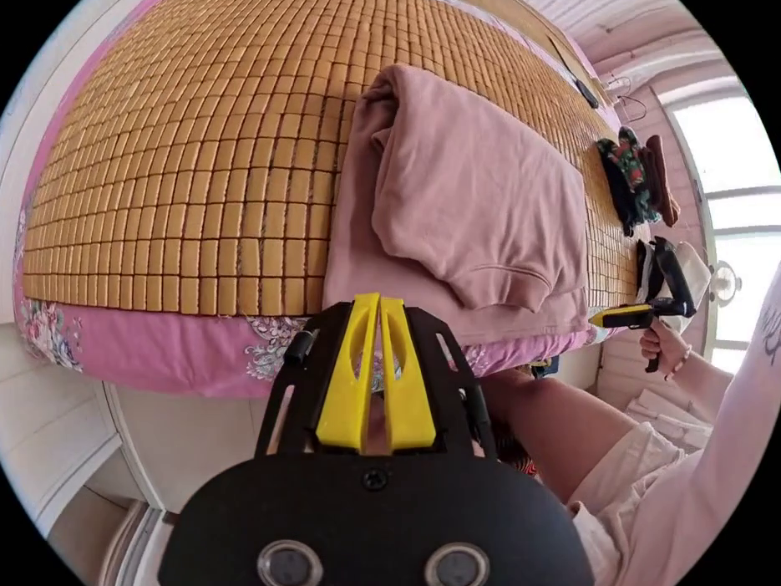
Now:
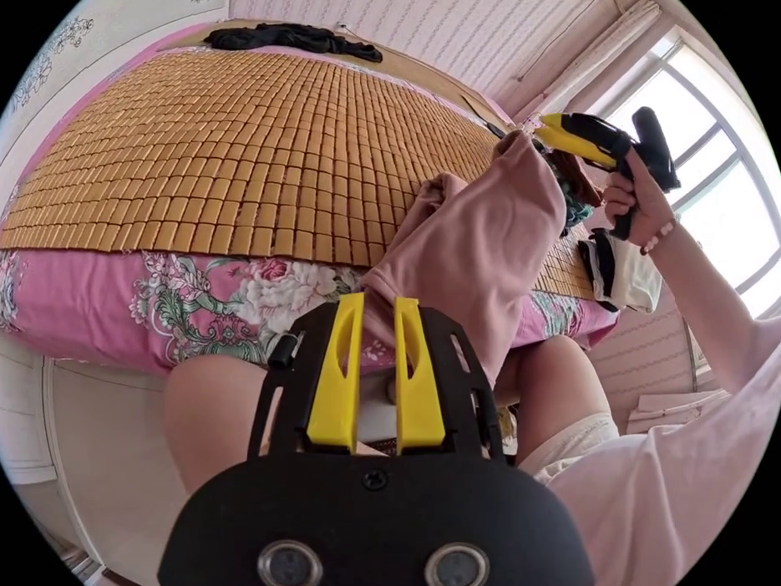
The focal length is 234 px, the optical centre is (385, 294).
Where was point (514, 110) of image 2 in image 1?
[597, 58]
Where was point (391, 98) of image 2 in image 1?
[484, 45]
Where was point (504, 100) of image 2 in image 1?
[588, 45]
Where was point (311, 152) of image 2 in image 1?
hidden
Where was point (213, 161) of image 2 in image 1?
[298, 174]
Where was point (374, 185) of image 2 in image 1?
hidden
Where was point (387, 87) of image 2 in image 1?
[477, 27]
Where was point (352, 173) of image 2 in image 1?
hidden
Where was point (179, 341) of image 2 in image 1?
hidden
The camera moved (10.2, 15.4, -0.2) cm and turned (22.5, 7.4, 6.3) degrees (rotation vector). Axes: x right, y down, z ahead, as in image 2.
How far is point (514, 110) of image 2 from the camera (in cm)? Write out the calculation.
In image 1: (597, 58)
Lens distortion: too large to triangulate
Estimated depth ≈ 152.0 cm
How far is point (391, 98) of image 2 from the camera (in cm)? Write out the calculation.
In image 1: (484, 45)
Lens distortion: too large to triangulate
Estimated depth ≈ 55.4 cm
